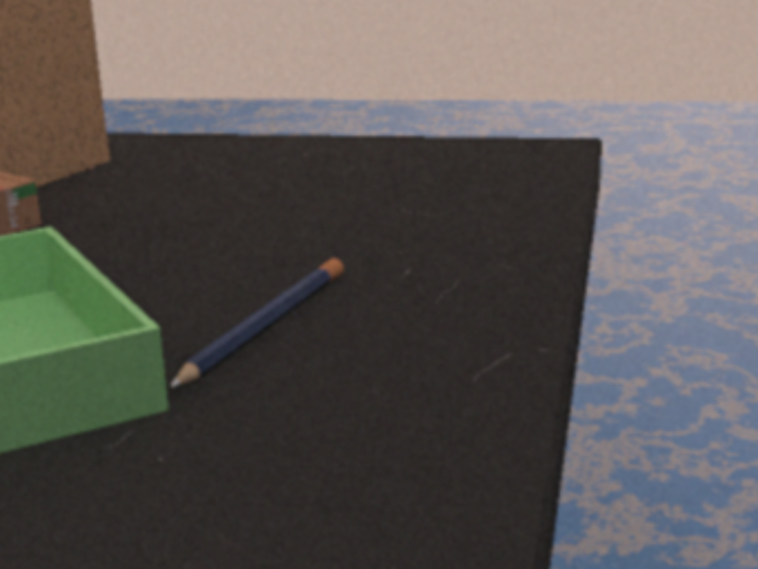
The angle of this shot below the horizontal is 20 degrees.
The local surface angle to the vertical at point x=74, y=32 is 0 degrees.
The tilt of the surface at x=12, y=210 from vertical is 0 degrees.
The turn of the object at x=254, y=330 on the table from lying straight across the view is 66 degrees.
